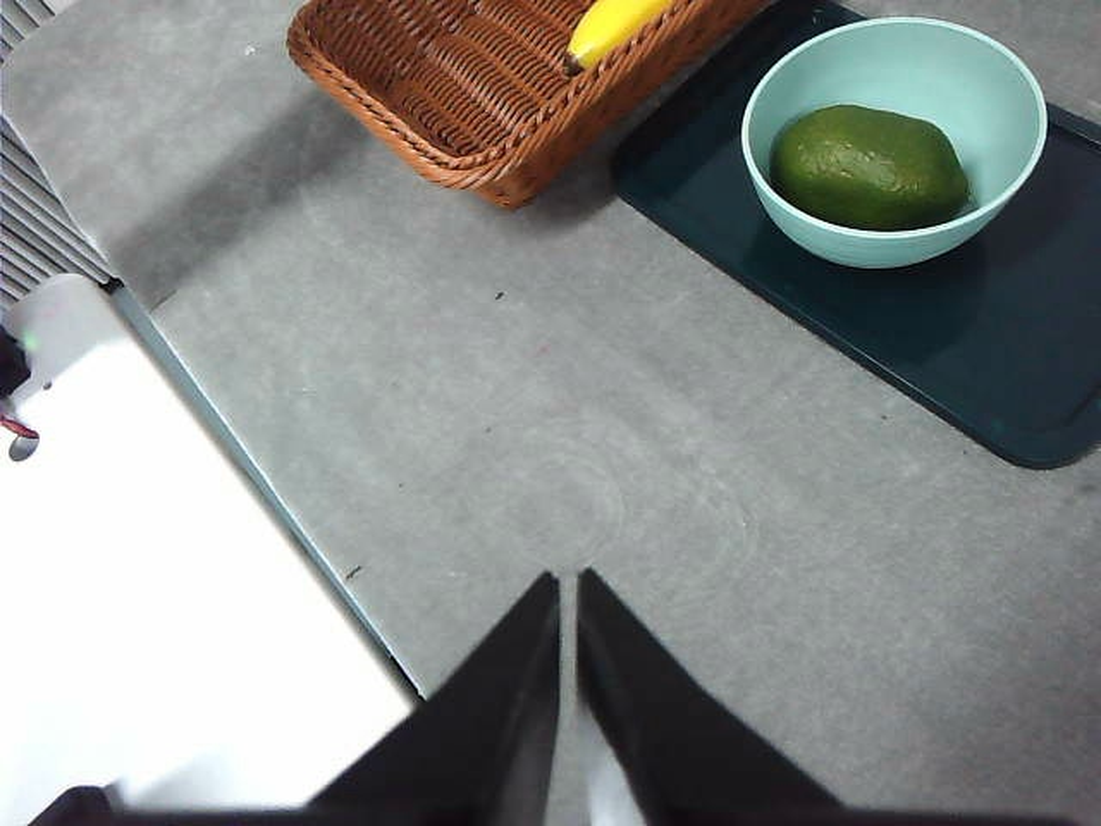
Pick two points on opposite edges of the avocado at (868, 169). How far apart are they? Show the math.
Real size ≈ 8.4 cm
Edges: (771, 153), (969, 186)
Size in the image = sqrt((969 - 771)^2 + (186 - 153)^2) = 201 px
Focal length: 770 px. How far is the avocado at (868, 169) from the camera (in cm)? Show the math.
Depth = focal length * real size / size in the image = 770 * 8.4 / 201 = 32.2 cm
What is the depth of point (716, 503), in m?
0.34
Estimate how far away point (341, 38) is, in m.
0.46
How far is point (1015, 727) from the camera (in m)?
0.28
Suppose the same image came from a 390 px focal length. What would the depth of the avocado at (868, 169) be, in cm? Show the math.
Depth = focal length * real size / size in the image = 390 * 8.4 / 201 = 16.3 cm
